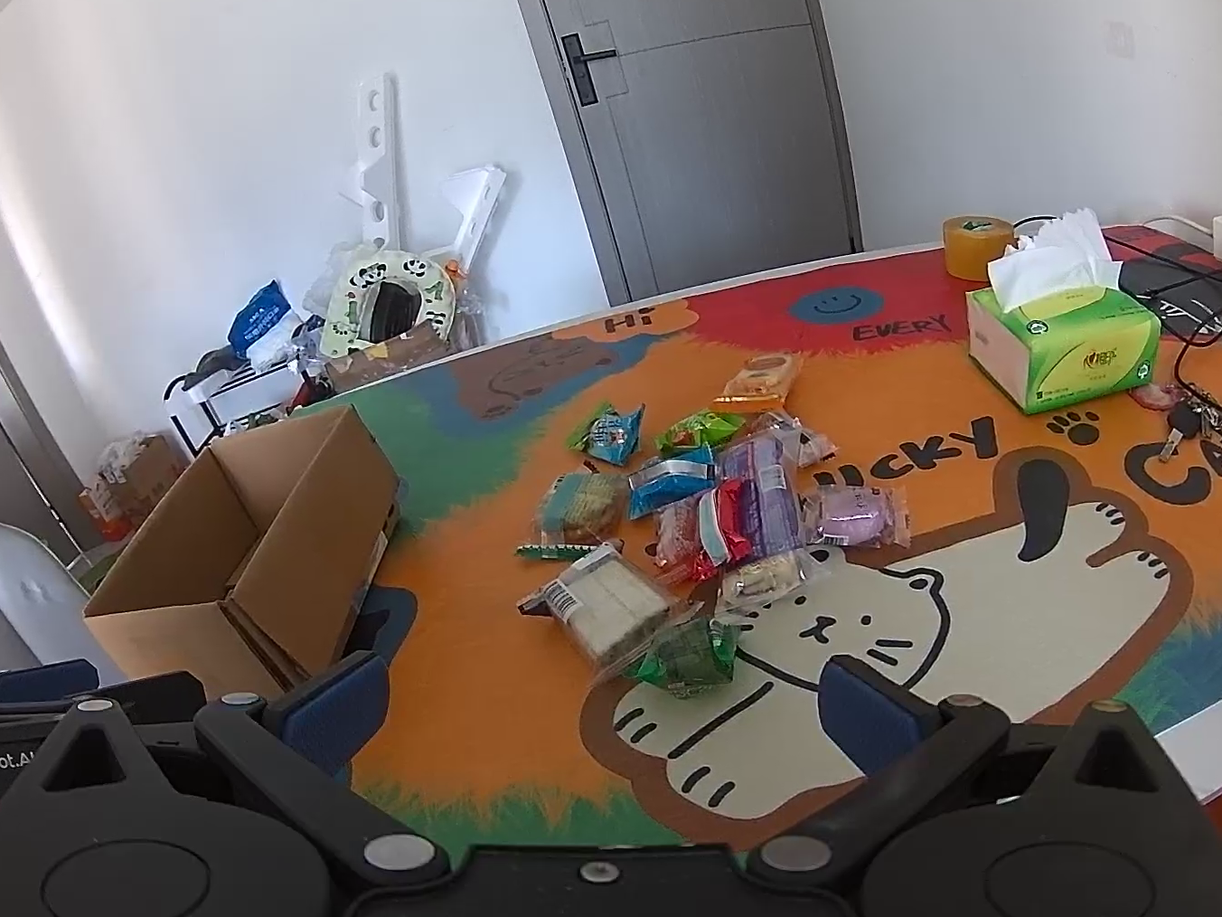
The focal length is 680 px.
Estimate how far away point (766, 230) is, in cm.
200.6
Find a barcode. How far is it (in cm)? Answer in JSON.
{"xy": [558, 596], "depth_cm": 35.1}
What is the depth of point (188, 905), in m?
0.042
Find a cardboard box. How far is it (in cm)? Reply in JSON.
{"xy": [246, 576], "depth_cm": 31.8}
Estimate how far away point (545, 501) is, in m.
0.438
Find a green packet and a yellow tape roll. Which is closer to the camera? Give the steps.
Green packet: pixel (708, 429), depth ≈ 44.8 cm
Yellow tape roll: pixel (974, 241), depth ≈ 56.6 cm
Compare the depths: 44.8 < 56.6
Answer: green packet
